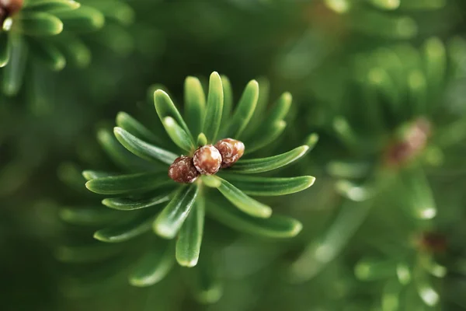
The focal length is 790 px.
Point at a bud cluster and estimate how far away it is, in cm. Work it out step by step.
Position in the image: (206, 160)
Edge pixels: (168, 176), (244, 145)
Size in pixels = sqrt((244 - 168)^2 + (176 - 145)^2) = 82 px
Physical size ≈ 1.4 cm
Depth = focal length * physical size / size in pixels = 790 * 1.4 / 82 = 13.5 cm
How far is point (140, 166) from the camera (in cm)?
15.3
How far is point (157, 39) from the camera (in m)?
0.18
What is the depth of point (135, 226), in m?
0.14
